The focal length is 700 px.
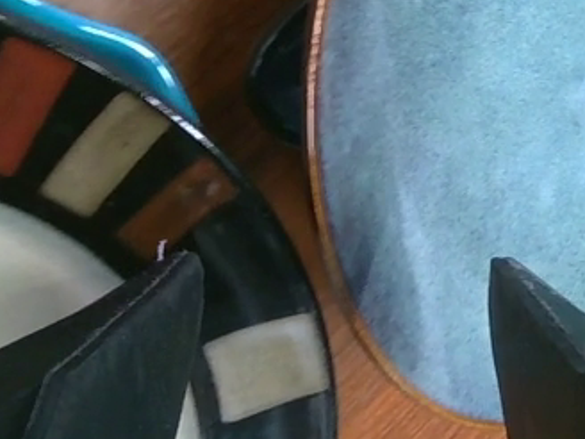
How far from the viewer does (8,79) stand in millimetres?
126

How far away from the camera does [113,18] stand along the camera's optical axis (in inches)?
6.96

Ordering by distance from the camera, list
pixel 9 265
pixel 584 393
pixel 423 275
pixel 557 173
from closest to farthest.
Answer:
pixel 584 393, pixel 9 265, pixel 423 275, pixel 557 173

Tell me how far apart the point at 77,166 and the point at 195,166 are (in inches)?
0.89

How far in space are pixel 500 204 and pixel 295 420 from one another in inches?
3.32

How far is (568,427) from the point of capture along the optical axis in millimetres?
87

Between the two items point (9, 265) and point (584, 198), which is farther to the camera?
point (584, 198)

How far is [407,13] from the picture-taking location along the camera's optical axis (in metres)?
0.161

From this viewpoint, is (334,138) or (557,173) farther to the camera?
(557,173)

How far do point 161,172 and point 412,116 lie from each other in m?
0.065

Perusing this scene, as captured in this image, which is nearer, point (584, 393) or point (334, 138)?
point (584, 393)

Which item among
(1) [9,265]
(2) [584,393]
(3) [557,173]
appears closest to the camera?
(2) [584,393]

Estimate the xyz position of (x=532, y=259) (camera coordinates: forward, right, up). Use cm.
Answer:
(21.7, 7.7, -1.3)

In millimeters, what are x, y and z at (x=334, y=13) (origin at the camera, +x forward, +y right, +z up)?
(138, 8, 42)

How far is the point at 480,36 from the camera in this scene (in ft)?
0.594

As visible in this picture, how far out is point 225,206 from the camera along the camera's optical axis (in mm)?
154

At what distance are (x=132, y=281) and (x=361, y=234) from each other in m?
0.055

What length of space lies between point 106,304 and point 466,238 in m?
0.112

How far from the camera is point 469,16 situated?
17.6 cm

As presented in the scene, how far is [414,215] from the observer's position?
0.180 m

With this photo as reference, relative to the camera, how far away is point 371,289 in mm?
167

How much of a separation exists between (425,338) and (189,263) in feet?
0.235

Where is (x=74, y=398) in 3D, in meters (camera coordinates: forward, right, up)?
(0.091, -0.026, -0.022)
